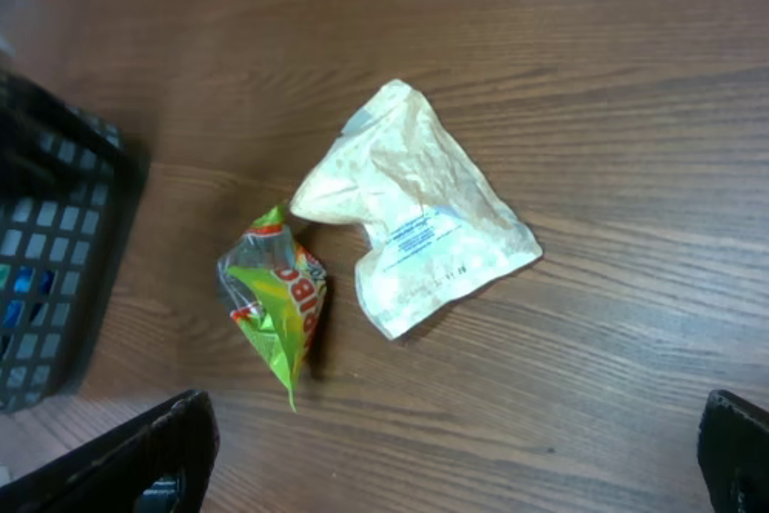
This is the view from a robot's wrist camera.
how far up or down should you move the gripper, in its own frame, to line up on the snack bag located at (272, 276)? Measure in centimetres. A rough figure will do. The gripper's vertical error to the snack bag located at (272, 276), expressed in its own frame, is 13 centimeters down.
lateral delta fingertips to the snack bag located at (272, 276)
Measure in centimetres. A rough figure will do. 15 centimeters left to line up with the snack bag located at (272, 276).
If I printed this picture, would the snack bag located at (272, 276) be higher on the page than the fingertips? Yes.
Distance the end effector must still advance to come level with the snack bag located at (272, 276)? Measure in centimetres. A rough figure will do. The snack bag located at (272, 276): 28 centimeters.
